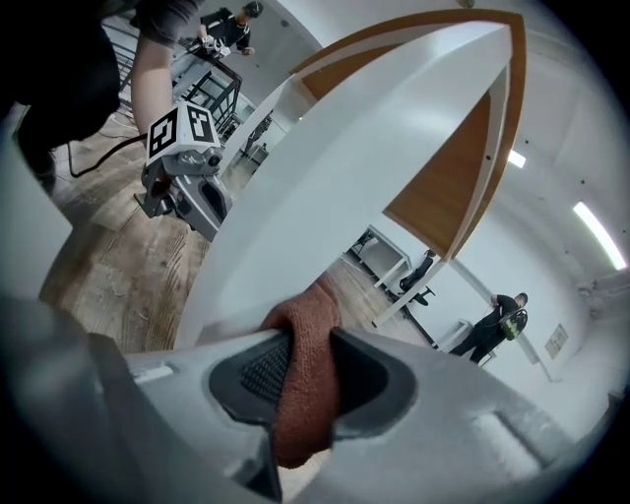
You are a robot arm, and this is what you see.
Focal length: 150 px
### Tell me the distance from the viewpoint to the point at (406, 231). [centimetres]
303 cm

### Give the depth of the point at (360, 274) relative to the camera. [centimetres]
230 cm

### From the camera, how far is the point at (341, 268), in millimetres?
1624 mm

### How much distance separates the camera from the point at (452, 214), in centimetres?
50 cm

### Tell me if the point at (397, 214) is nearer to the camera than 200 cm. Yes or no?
yes

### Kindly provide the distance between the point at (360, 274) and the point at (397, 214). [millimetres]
1400 mm

